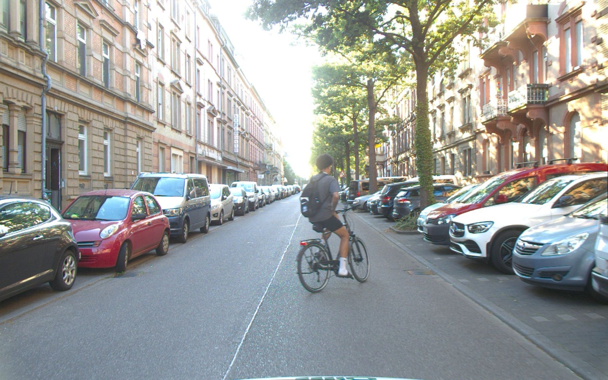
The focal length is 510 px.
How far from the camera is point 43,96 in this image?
17.0 meters

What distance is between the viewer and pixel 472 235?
899 centimetres

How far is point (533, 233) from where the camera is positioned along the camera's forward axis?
7.14m

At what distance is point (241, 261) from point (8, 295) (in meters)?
4.73

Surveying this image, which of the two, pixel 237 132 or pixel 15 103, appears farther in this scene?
pixel 237 132

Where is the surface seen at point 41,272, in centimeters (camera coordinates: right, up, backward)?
(-374, -114, -715)

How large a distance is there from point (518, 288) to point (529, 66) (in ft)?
68.5

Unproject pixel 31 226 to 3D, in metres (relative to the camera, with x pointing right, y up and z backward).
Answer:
(-3.82, -0.52, -7.02)

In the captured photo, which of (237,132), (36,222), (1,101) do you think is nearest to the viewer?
(36,222)

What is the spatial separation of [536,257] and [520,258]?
0.34m

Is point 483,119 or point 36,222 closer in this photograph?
point 36,222

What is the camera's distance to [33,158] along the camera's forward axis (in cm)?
1659

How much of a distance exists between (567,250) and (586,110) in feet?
50.9

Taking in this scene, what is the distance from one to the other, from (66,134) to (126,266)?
450 inches

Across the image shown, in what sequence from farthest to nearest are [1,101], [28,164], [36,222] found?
[28,164] → [1,101] → [36,222]

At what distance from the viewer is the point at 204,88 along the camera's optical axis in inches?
1703

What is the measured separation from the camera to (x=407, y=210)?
1886 cm

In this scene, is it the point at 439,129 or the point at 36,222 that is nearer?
the point at 36,222

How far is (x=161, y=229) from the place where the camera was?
11792mm

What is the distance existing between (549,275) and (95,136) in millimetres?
19379

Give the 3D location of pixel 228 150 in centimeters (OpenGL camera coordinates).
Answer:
(-862, 366, -5464)

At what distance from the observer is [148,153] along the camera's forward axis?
2799cm

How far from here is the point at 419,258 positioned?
11.1 meters
